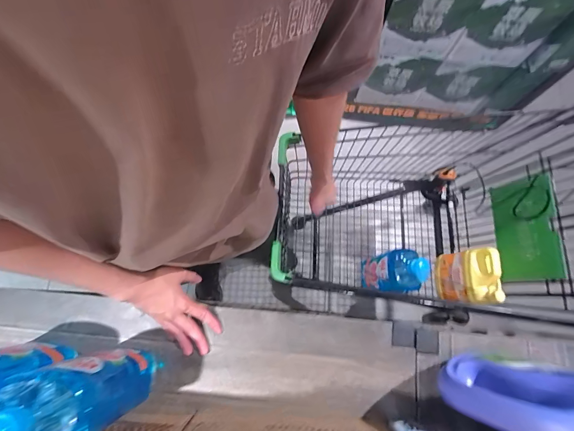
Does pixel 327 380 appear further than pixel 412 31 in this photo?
No

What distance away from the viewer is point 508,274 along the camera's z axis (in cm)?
84.2

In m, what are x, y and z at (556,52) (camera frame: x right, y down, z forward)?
(0.894, -0.542, 1.059)

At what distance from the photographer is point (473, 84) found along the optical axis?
123.6 cm

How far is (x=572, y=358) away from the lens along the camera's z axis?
1.795ft

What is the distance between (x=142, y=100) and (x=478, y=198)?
97.8cm

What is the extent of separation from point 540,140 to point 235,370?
37.50 inches

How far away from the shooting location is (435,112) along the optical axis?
1427 millimetres

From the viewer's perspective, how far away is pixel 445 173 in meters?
0.916

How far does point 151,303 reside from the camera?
1.541 feet

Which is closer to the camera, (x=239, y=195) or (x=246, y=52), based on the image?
(x=246, y=52)

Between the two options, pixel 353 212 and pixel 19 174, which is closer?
pixel 19 174

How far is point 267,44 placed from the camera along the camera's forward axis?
0.796ft

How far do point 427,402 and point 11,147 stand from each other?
624mm

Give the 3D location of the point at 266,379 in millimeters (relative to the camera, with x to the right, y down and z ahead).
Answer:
(-35, 279, 543)

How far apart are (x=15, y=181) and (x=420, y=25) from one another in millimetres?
1162

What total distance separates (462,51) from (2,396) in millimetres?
1409

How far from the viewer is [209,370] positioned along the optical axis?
536mm

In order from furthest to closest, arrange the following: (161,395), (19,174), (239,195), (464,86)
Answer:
(464,86) > (161,395) > (239,195) > (19,174)

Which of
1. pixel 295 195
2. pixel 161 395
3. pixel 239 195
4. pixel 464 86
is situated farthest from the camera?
pixel 464 86

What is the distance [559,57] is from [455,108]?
36.5cm

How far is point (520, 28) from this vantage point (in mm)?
990

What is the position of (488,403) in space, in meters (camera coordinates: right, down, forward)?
(0.255, 0.237, 0.403)
